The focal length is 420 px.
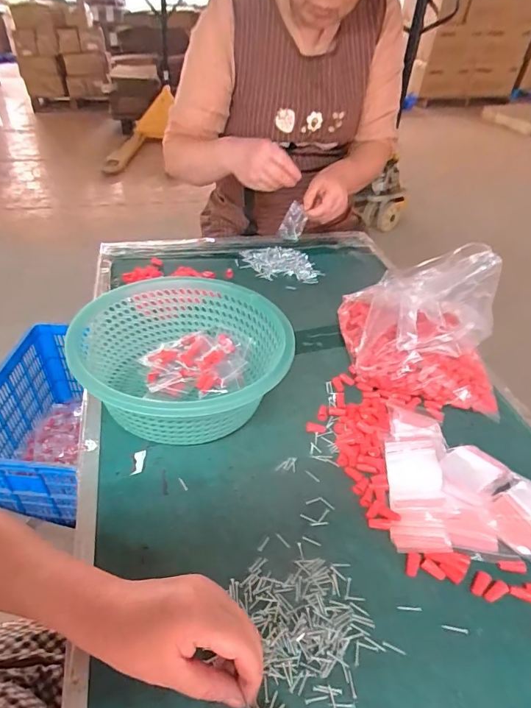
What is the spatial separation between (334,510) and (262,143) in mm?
677

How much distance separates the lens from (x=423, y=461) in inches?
19.29

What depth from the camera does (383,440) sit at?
1.730 feet

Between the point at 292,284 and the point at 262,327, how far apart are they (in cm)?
29.9

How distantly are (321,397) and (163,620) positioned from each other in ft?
1.391

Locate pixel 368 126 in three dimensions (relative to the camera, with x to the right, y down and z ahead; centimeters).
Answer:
(22.3, -50.1, 112.4)

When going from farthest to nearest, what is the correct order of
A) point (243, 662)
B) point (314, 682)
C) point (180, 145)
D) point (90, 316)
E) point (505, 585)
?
1. point (180, 145)
2. point (90, 316)
3. point (505, 585)
4. point (314, 682)
5. point (243, 662)

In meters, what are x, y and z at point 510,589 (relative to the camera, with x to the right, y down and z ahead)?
(0.233, 0.229, 0.404)

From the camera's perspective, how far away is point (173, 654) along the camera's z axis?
22.9 cm

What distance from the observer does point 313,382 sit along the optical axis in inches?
25.47

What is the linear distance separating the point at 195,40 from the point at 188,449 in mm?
875

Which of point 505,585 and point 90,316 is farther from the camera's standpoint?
point 90,316

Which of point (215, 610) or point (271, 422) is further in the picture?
point (271, 422)

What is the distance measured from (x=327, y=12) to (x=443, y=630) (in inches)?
42.27

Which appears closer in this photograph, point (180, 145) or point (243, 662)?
point (243, 662)

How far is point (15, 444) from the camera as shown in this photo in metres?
1.327

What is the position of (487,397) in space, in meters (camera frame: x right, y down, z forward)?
(0.302, 0.070, 0.630)

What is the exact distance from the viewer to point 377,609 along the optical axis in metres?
0.374

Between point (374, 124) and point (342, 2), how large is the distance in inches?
9.51

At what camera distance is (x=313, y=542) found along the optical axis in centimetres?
42.3

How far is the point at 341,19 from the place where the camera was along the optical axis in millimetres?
1000

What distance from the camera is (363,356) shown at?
655 millimetres

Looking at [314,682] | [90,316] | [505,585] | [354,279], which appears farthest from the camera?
[354,279]
